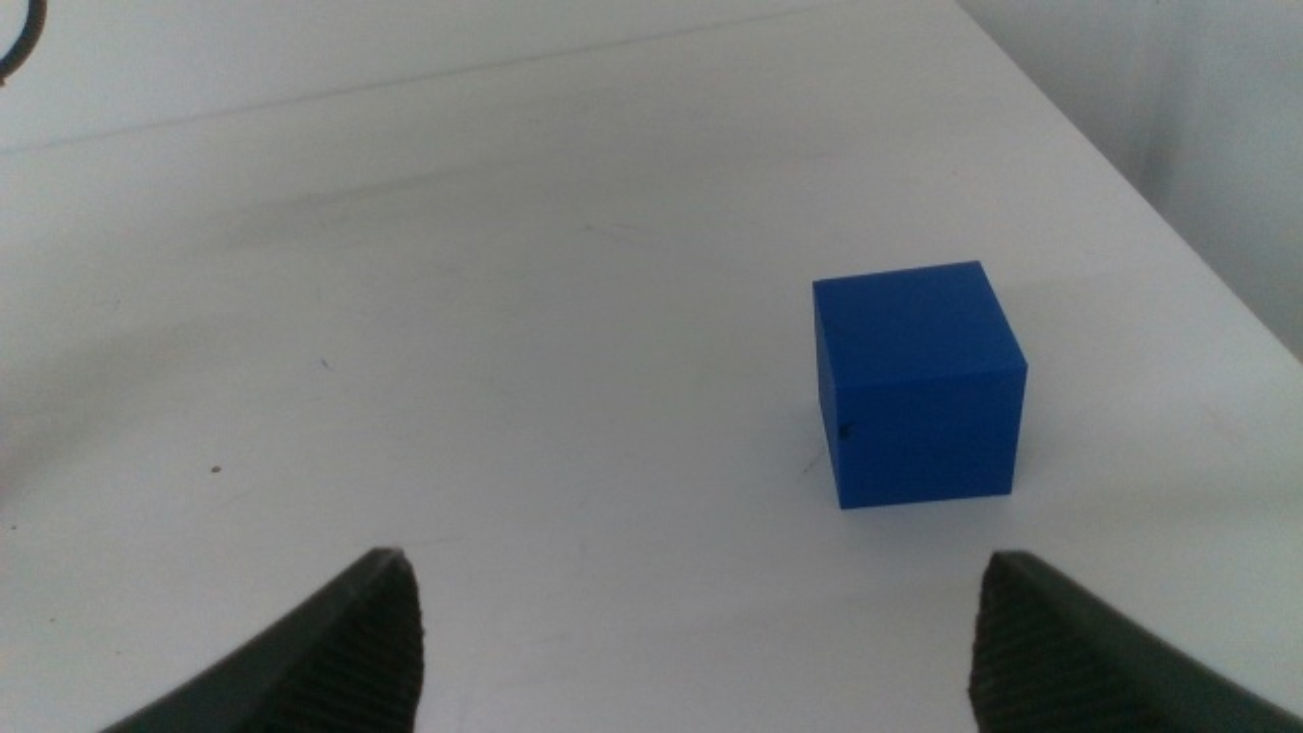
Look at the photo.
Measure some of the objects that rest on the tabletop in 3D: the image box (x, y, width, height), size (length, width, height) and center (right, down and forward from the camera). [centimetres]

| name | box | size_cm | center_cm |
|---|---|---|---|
| blue cube | [812, 263, 216, 246] | [5.2, 4.6, 5.2] | [7.7, 0.8, 27.7] |

